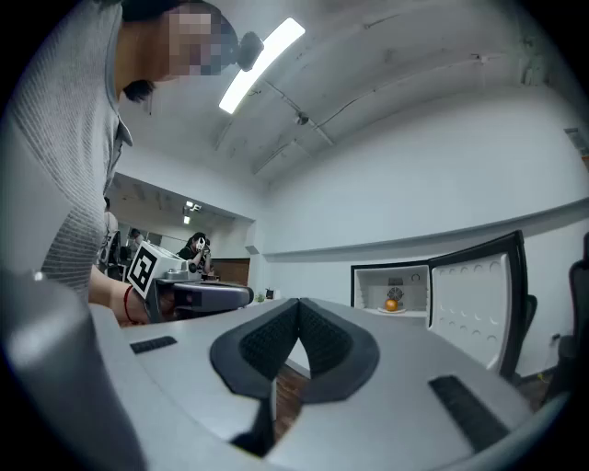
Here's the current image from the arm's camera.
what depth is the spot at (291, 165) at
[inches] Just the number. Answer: 97.5
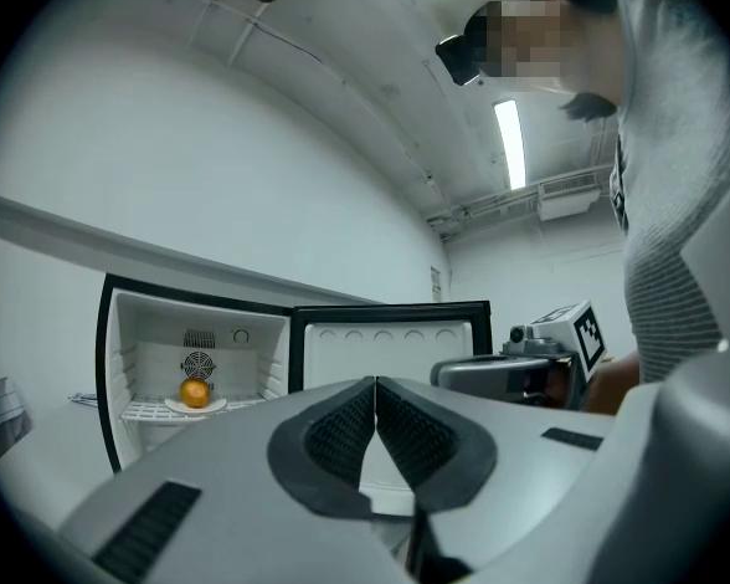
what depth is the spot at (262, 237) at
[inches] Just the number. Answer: 37.8
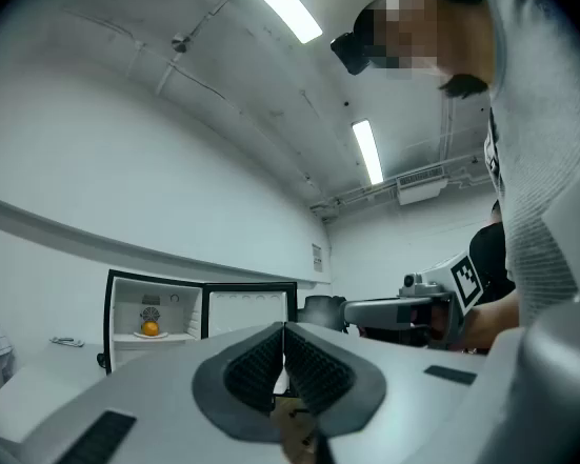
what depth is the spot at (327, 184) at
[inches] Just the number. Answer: 118.3
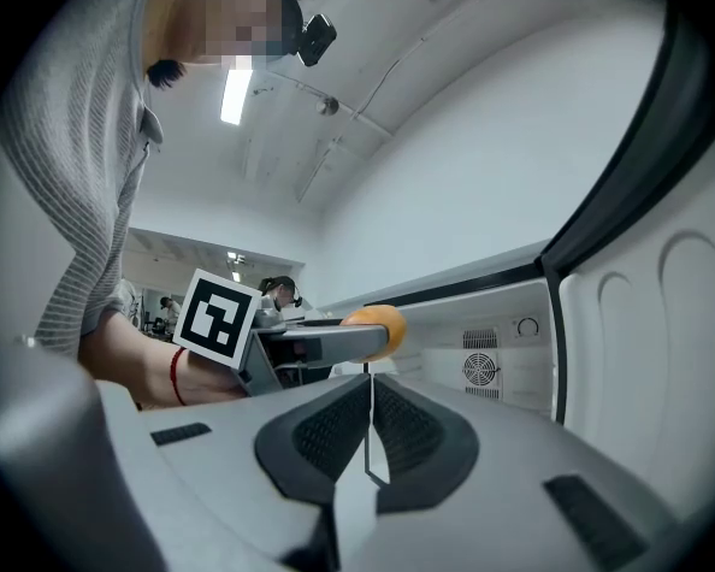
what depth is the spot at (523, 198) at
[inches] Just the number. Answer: 22.9
